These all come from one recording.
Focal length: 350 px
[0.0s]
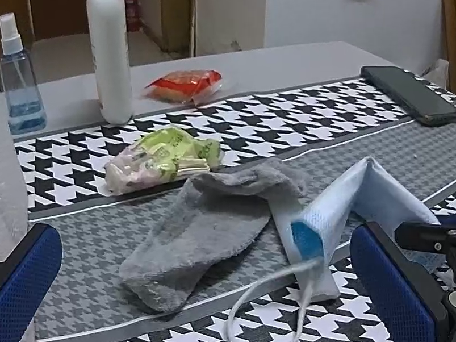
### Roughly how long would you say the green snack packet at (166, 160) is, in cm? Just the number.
9.6

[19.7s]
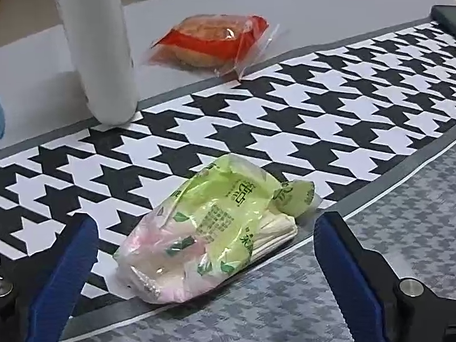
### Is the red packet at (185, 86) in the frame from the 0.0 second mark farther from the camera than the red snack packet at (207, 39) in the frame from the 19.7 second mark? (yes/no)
yes

